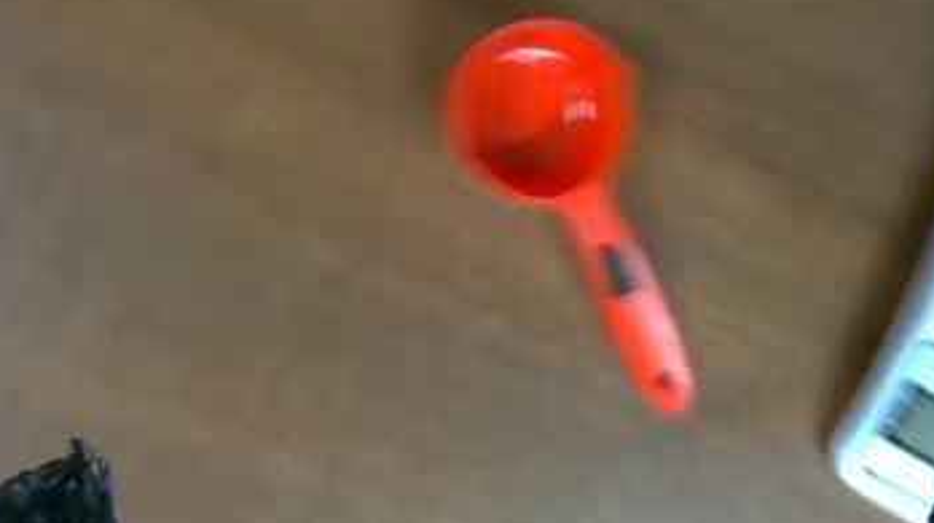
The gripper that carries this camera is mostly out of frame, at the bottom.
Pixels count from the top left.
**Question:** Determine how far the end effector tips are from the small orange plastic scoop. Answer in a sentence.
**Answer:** I estimate 8.4 inches.

